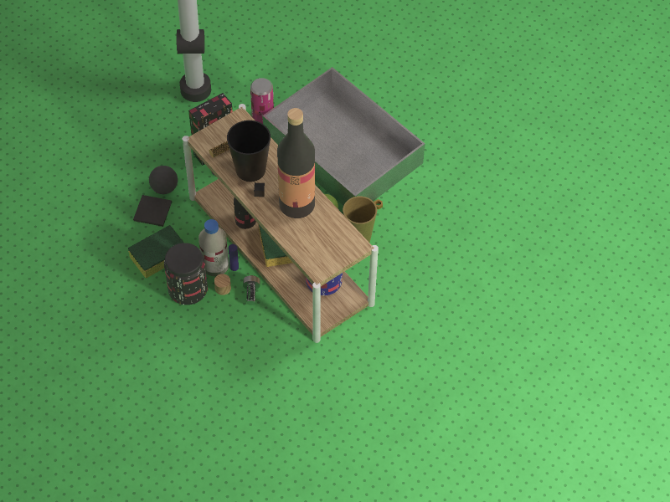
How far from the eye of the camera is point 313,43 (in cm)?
360.3

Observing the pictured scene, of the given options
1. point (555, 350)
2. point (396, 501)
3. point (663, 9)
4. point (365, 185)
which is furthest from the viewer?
point (663, 9)

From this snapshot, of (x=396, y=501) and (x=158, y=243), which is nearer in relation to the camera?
(x=396, y=501)

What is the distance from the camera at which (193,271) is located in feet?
10.08

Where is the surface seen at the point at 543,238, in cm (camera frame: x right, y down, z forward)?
(47.5, -2.8, 328.1)

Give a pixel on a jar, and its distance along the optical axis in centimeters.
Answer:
(185, 274), 306.7 centimeters

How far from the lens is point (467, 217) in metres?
3.31

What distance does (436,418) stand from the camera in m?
3.02

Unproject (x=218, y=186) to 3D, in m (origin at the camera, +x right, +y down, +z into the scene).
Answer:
(-0.271, -0.148, 3.332)

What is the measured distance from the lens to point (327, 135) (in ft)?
11.28

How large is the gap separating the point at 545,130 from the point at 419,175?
337mm

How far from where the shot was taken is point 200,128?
3274 millimetres

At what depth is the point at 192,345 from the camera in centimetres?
311.6

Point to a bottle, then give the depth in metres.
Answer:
(213, 248), 3.123 metres

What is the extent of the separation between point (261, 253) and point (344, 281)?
200 mm

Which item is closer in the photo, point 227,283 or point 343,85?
point 227,283

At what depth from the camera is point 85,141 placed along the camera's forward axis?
11.226ft

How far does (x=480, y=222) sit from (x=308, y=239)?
49.3 cm

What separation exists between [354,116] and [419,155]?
0.704 feet
